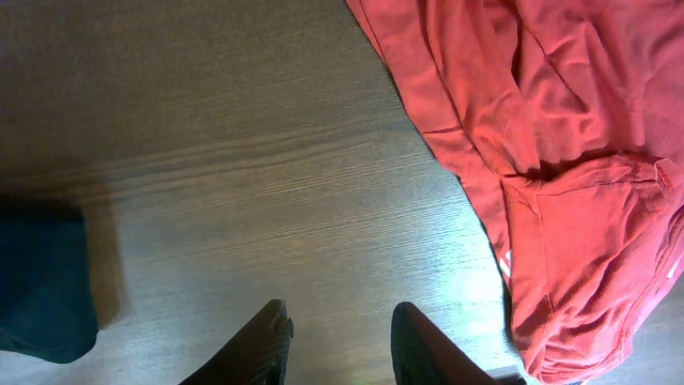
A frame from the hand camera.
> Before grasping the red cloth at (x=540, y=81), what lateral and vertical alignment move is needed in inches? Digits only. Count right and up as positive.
6.5, 1.4
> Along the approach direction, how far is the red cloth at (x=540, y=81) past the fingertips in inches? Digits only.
8.9
